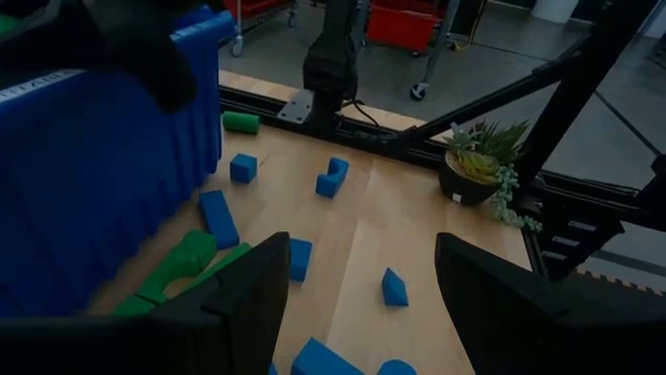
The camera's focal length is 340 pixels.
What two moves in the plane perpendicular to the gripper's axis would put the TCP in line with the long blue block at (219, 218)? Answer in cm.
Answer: Left by 16 cm, down by 12 cm
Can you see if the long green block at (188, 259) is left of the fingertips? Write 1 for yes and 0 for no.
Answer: 1
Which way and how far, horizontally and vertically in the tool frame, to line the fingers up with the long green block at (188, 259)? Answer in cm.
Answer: Left by 16 cm, down by 13 cm
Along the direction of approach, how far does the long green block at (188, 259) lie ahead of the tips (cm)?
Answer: Approx. 21 cm
